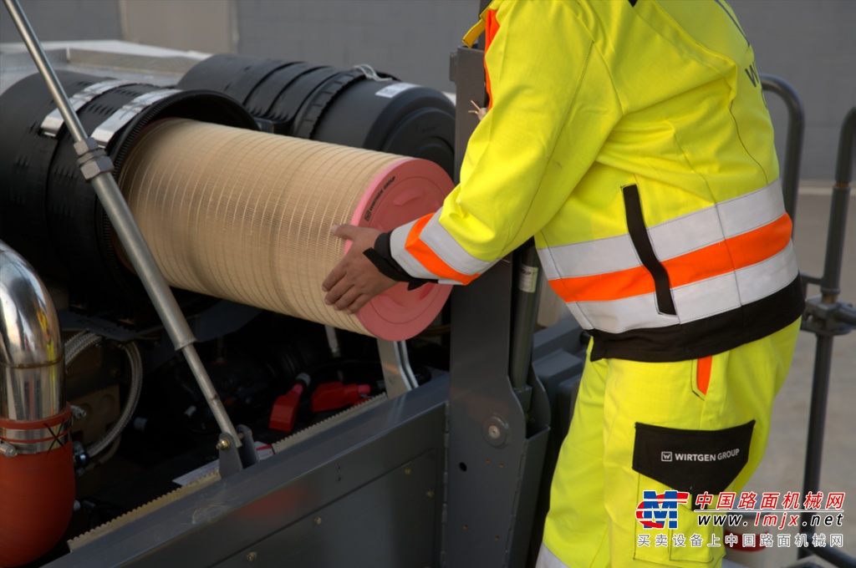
(1) To pick up the reflective silver stripe on jacket at x=669, y=236, how wide is it across?
A) 0.05 m
B) 0.08 m
Solution: A
(2) Tell me how wide the pleated filter element is.
A) 0.36 m
B) 0.25 m
Solution: B
(3) Exceeds 0.03 m in width: the red fitting at x=336, y=396?
A) Yes
B) No
Solution: A
(4) Length of the pleated filter element (longest side)?
A) 1.00 m
B) 0.50 m
Solution: B
(5) From end to end, how long is the red fitting at x=336, y=396?
A) 0.11 m
B) 0.07 m
C) 0.05 m
D) 0.03 m
Solution: A
(6) Let me know the depth of the pleated filter element.
A) 7.66 m
B) 3.83 m
C) 15.35 m
D) 1.91 m
Solution: D
